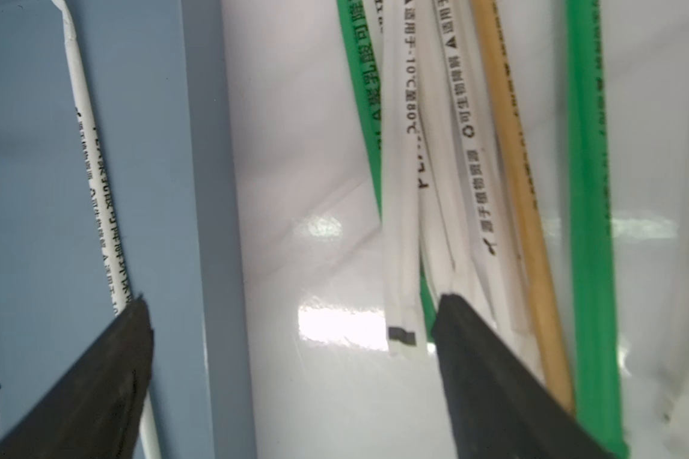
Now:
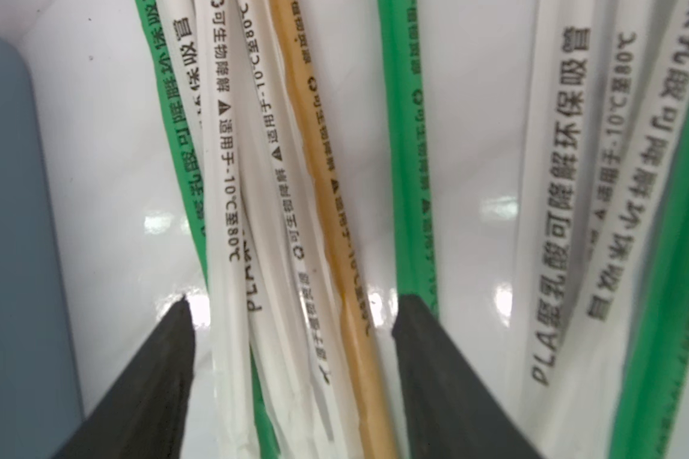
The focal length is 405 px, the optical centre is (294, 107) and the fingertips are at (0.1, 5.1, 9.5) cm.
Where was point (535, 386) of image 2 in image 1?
out of view
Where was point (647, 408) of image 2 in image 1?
out of view
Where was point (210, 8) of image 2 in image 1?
out of view
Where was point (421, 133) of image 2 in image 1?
[596, 18]
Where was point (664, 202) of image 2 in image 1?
out of view
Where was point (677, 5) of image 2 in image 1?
out of view
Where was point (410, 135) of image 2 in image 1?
[586, 19]
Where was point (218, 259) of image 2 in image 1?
[393, 134]
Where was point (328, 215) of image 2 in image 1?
[500, 96]
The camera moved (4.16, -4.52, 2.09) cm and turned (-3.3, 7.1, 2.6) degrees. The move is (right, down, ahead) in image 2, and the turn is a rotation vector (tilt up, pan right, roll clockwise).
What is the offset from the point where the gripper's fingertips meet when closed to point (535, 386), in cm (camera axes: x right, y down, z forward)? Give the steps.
Same point in image 1: out of view, so can't triangulate
Depth by eye ≈ 11.4 cm
Right of the camera ≈ 6.8 cm
Down from the camera ≈ 7.4 cm
From the fingertips = (right, down, depth) - fingertips = (6.8, 7.4, 11.4) - (0.1, 5.1, 9.5) = (6.7, 2.3, 1.9) cm
Between the fingers? no
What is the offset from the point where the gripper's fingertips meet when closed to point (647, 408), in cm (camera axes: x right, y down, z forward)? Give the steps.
Same point in image 1: out of view, so can't triangulate
Depth by eye ≈ 10.5 cm
Right of the camera ≈ 9.2 cm
Down from the camera ≈ 7.3 cm
From the fingertips = (right, down, depth) - fingertips = (9.2, 7.3, 10.5) - (0.1, 5.1, 9.5) = (9.1, 2.2, 1.0) cm
Between the fingers? no
